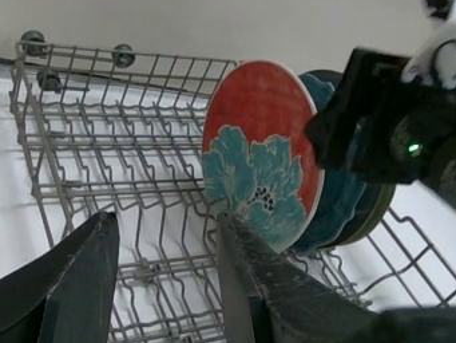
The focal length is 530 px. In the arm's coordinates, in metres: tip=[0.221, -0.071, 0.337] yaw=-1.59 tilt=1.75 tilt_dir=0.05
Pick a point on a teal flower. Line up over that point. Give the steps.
Teal flower: at (269, 149)
Where the gripper would land: below the picture
Error right in the picture ≈ 0.168 m
Error up in the picture ≈ 0.327 m
Picture right, in the arm's axes = (cos(yaw), sin(yaw)) = (cos(-1.59), sin(-1.59)) = (-0.019, -1.000)
Picture up, in the arm's axes = (-sin(yaw), cos(yaw)) = (1.000, -0.019)
Move = error right × picture right + error up × picture up = 0.168 × (-0.019, -1.000) + 0.327 × (1.000, -0.019) = (0.324, -0.174) m
Goal = tip + move = (0.221, -0.071) + (0.324, -0.174) = (0.545, -0.245) m
Distance to move = √(0.324² + (-0.174)²) = 0.368 m
Lined up before moving (within 0.02 m)? 0.368 ≥ 0.02, so no
